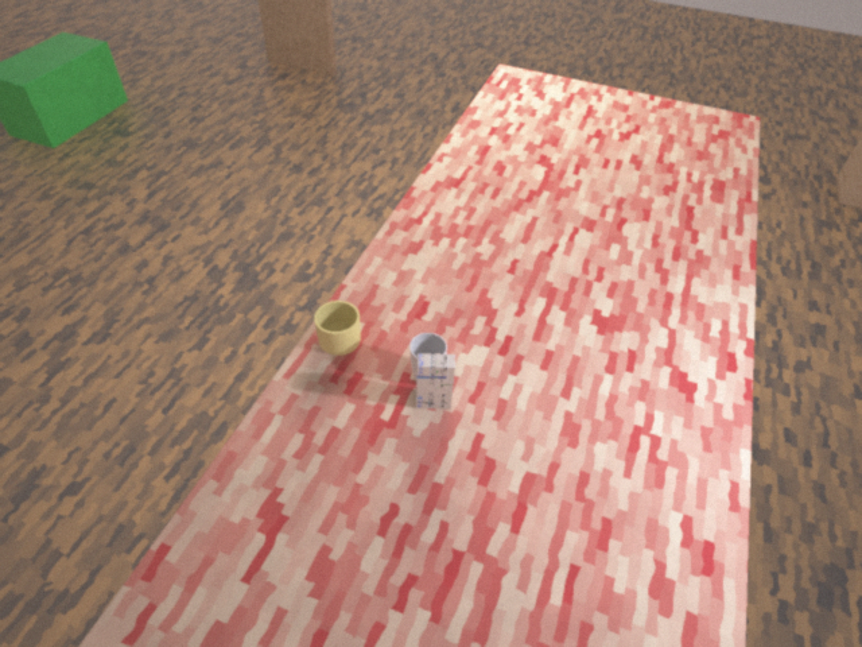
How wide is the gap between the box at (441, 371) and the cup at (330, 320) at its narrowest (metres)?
0.114
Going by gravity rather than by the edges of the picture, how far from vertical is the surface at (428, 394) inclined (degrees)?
0
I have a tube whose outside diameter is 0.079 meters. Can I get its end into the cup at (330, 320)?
No
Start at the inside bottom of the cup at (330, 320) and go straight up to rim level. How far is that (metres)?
0.039
